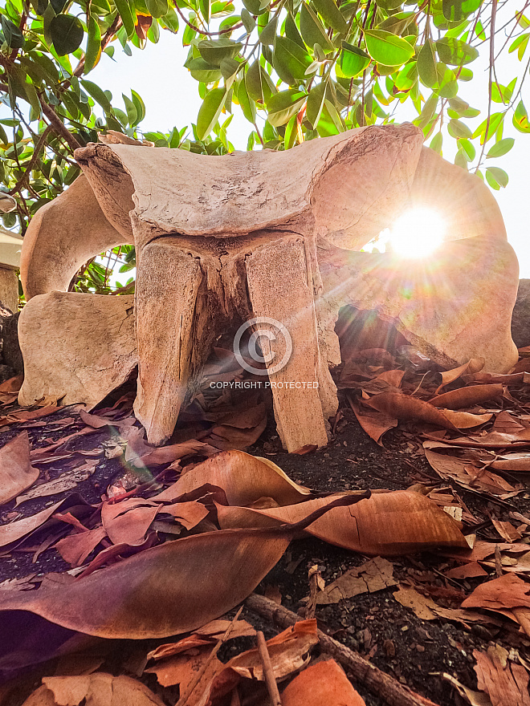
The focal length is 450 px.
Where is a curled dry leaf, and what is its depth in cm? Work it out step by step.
Position in the image: (363, 524)
Opposite edges: (218, 514), (459, 529)
Size in pixels = sqrt((459 - 218)^2 + (529 - 514)^2) = 241 px
Physical size ≈ 17.2 cm
Distance = focal length * physical size / size in pixels = 450 * 17.2 / 241 = 32.1 cm
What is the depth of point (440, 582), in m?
0.297
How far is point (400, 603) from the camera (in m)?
0.283
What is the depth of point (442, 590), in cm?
29.0
